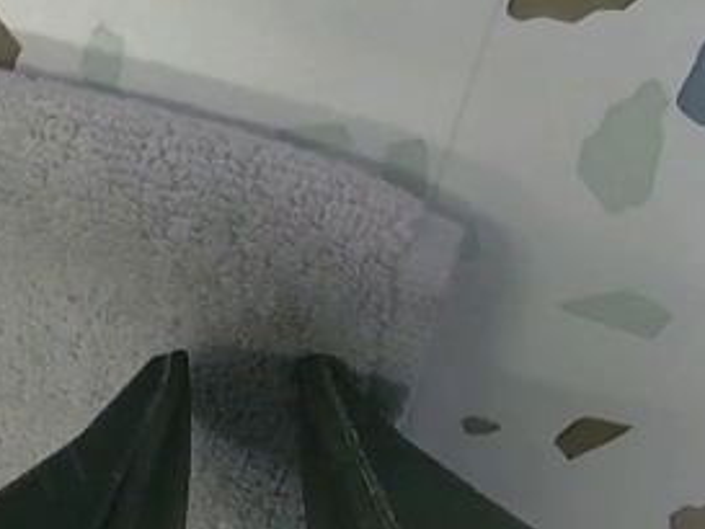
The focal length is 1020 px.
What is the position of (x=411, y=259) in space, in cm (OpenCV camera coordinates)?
(0.8, -0.1, 14.3)

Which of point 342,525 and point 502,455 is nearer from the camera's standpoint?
point 342,525

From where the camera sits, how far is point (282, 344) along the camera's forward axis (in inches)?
5.96

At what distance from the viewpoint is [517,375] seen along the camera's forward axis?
146 millimetres

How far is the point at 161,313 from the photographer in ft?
0.507

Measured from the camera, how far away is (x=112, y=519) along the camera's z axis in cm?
8.6

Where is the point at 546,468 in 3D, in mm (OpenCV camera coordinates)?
(28, 29, 150)

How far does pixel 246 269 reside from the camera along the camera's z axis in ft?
0.488

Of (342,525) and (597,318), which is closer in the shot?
(342,525)

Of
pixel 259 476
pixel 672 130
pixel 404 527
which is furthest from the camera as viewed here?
pixel 259 476

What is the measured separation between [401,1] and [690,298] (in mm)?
54

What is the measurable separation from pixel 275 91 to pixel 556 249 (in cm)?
4.4

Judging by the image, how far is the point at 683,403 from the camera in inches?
5.59

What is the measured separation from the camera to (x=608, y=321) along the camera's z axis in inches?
5.55

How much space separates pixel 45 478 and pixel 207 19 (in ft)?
0.237

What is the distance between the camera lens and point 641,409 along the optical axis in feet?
0.471

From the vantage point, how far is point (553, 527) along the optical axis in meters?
0.152

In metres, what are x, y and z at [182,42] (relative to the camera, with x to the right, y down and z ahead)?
(-0.024, -0.031, 0.142)

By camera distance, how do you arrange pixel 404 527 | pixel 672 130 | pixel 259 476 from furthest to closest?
pixel 259 476 → pixel 672 130 → pixel 404 527

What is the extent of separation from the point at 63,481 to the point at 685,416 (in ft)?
0.286

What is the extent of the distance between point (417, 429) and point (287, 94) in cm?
5.3

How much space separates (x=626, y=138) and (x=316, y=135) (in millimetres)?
41
